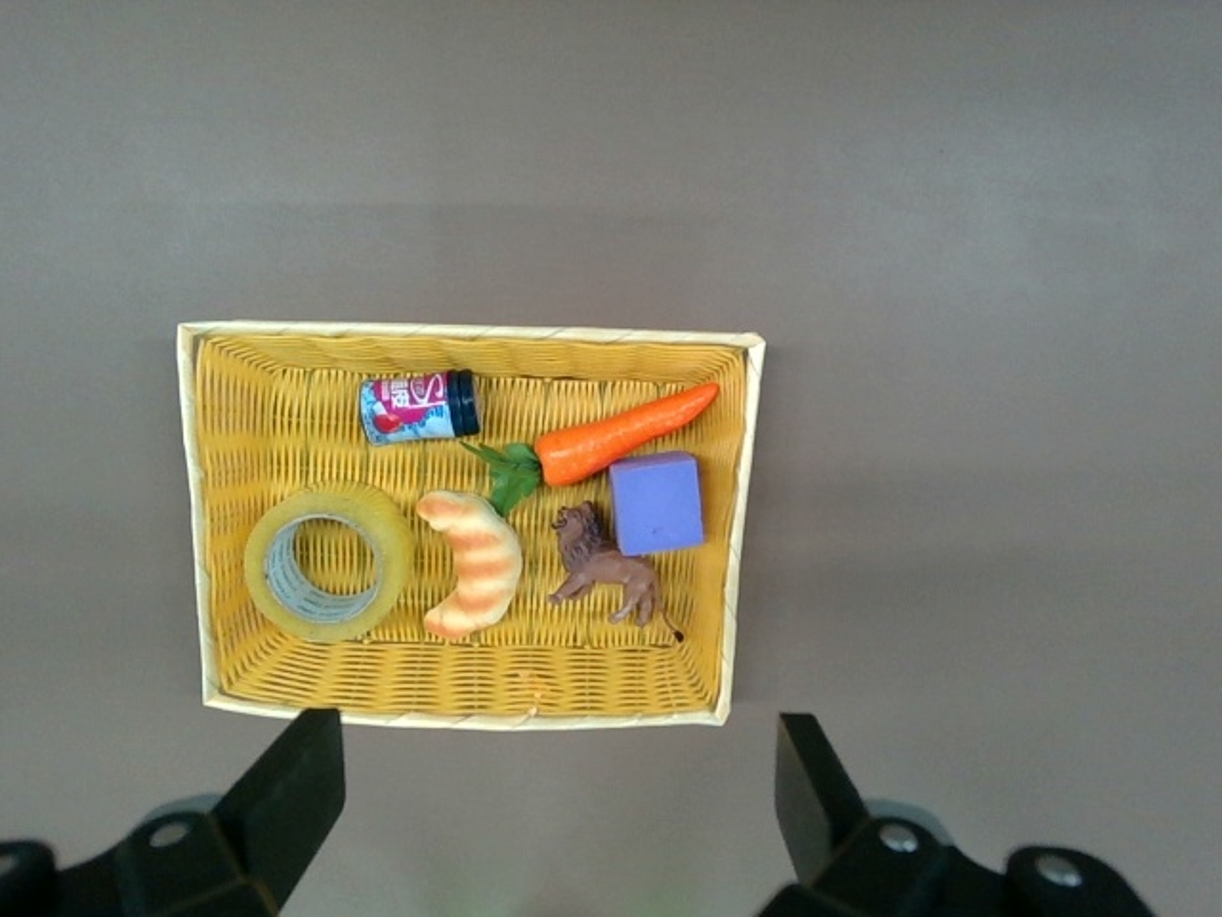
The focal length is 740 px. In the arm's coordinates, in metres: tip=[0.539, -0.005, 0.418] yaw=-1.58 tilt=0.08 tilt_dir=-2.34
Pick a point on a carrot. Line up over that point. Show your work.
Carrot: at (569, 453)
Where the gripper would land: (567, 458)
Offset right in the image: about 0.002 m
Offset up in the image: about 0.004 m
Image right, in the arm's axes = (cos(yaw), sin(yaw)) = (cos(-1.58), sin(-1.58)) = (-0.009, -1.000)
Image up, in the arm's axes = (-sin(yaw), cos(yaw)) = (1.000, -0.009)
Move = offset right * image right + offset up * image up = 0.002 * (-0.009, -1.000) + 0.004 * (1.000, -0.009) = (0.004, -0.002) m
Goal = tip + move = (0.539, -0.005) + (0.004, -0.002) = (0.543, -0.007) m
Distance to move = sqrt(0.004^2 + (-0.002)^2) = 0.004 m
Lined up already (within 0.02 m)? 0.004 < 0.02, so yes
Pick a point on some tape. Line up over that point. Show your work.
Tape: at (319, 616)
Where the gripper would land: (567, 458)
Offset right in the image: about -0.185 m
Offset up in the image: about -0.113 m
Image right, in the arm's axes = (cos(yaw), sin(yaw)) = (cos(-1.58), sin(-1.58)) = (-0.009, -1.000)
Image up, in the arm's axes = (-sin(yaw), cos(yaw)) = (1.000, -0.009)
Move = offset right * image right + offset up * image up = -0.185 * (-0.009, -1.000) + (-0.113) * (1.000, -0.009) = (-0.111, 0.186) m
Goal = tip + move = (0.539, -0.005) + (-0.111, 0.186) = (0.428, 0.181) m
Distance to move = sqrt((-0.111)^2 + 0.186^2) = 0.217 m
Lined up already (within 0.02 m)? 0.217 >= 0.02, so no
